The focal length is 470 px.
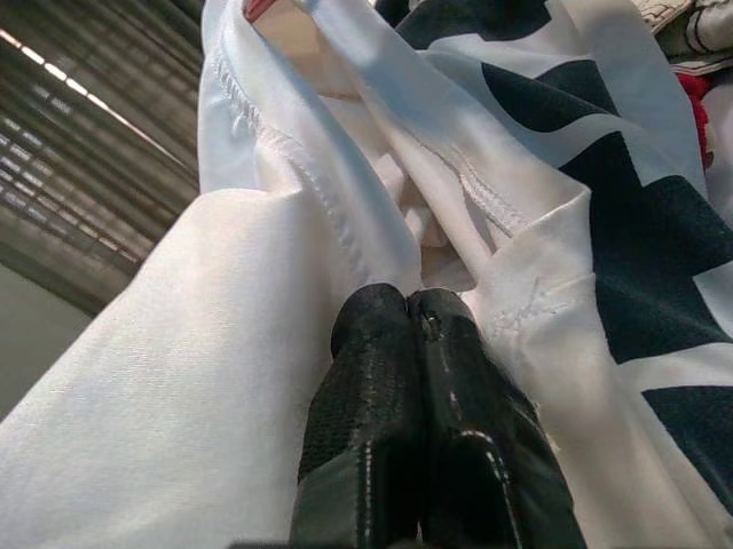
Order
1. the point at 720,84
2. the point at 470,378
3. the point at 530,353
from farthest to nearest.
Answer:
the point at 720,84
the point at 530,353
the point at 470,378

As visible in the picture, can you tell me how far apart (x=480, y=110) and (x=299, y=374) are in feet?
0.326

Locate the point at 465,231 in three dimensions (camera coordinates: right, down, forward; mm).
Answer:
(28, -14, 127)

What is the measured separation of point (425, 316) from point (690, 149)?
138 mm

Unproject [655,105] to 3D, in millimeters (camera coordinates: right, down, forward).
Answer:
(105, -64, 162)

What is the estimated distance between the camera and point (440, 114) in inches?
5.55

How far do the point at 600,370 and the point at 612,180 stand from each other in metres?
0.061

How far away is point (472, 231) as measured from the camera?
12.5 centimetres

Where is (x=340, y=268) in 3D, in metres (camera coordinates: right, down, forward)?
(-0.005, -0.003, 0.104)

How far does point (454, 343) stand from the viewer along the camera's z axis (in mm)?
69

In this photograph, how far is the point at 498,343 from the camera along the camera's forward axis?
86mm

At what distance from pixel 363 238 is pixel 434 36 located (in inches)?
4.48

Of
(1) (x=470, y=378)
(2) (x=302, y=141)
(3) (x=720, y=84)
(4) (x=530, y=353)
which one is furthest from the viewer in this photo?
(3) (x=720, y=84)

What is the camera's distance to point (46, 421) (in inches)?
2.80

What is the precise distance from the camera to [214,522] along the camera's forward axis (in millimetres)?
66

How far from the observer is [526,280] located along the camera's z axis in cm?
9.3

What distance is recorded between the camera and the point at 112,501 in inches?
2.67

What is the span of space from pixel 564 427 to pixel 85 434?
7.9 cm

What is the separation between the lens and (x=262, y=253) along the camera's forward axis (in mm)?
89

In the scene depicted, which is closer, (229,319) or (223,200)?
(229,319)

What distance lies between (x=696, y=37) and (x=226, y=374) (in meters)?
0.264

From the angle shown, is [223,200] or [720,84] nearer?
[223,200]

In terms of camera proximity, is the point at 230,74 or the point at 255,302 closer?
the point at 255,302
